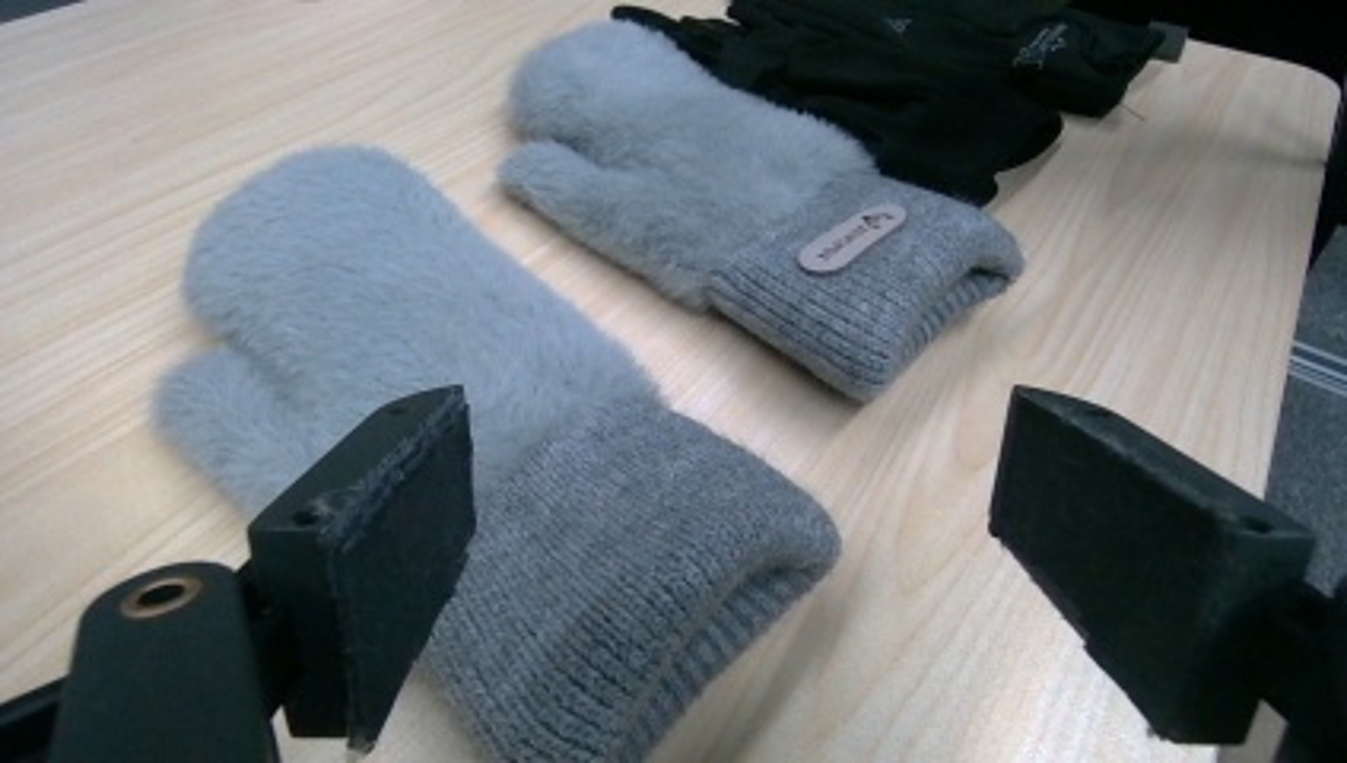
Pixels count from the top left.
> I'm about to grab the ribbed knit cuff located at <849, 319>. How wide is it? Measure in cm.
7.1 cm
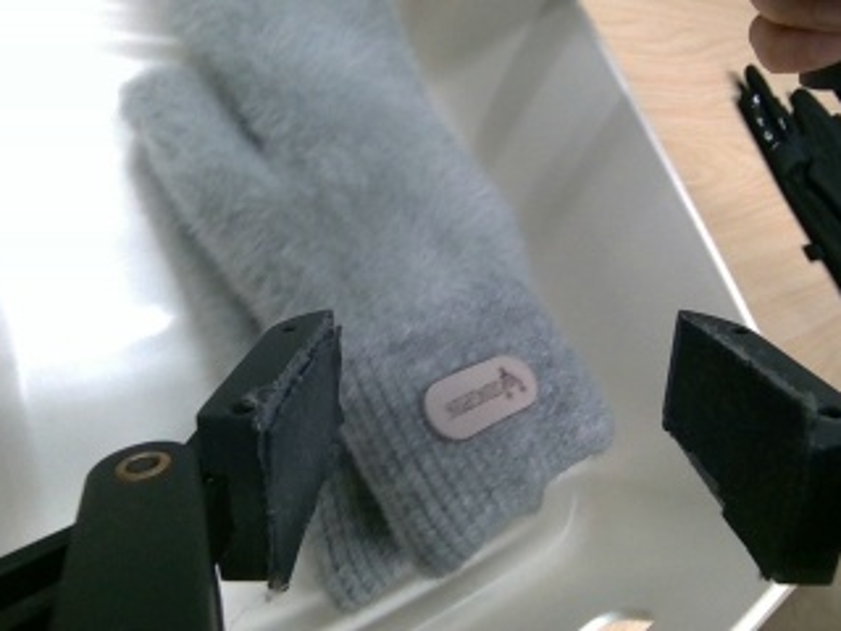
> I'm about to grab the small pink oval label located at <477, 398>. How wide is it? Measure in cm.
1.6 cm
